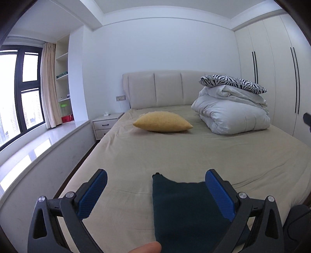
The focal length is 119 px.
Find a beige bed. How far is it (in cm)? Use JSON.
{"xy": [175, 152], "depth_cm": 59.7}
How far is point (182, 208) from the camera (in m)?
0.280
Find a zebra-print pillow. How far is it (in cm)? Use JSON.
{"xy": [233, 82], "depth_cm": 66.6}
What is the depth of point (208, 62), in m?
1.727
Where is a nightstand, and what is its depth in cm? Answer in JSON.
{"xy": [105, 124], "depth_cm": 182.5}
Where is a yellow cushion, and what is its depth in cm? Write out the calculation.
Location: (163, 121)
Edge pixels: (134, 121), (188, 121)
Size in the image = 188 - 134 = 54 px
Physical size ≈ 38.0 cm
Distance = focal length * physical size / size in the image = 119 * 38.0 / 54 = 83.7 cm
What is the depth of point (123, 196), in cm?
33.7
